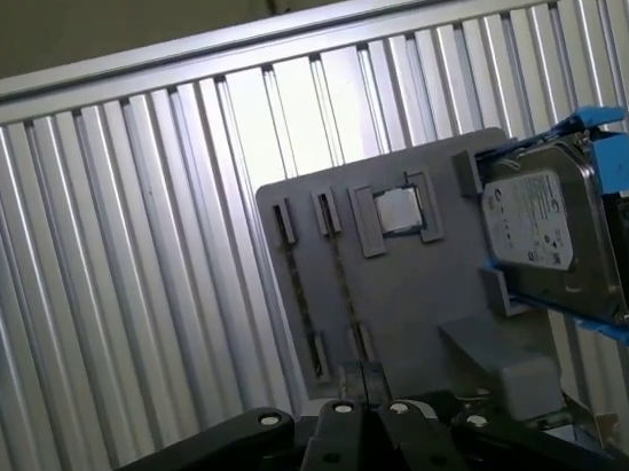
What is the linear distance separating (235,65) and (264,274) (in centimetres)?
16.9

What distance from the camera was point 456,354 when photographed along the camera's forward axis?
36.1 cm

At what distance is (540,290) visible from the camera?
0.950 feet

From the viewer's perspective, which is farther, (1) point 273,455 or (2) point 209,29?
(2) point 209,29

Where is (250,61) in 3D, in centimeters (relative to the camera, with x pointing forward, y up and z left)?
(36.3, 13.9, 5.1)

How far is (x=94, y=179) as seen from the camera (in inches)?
14.56

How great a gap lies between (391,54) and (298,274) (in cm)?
19.2

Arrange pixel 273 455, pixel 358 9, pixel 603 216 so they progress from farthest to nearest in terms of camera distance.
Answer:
pixel 358 9 > pixel 603 216 > pixel 273 455

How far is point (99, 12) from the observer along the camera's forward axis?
1.212 feet

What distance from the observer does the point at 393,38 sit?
1.184 feet

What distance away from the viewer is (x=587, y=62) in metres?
0.360

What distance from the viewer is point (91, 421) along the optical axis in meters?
0.375

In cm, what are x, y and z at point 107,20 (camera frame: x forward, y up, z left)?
(36.9, 17.5, 16.8)

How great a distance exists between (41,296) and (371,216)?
27.5cm

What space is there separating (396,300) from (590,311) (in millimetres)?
147

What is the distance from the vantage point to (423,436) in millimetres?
96
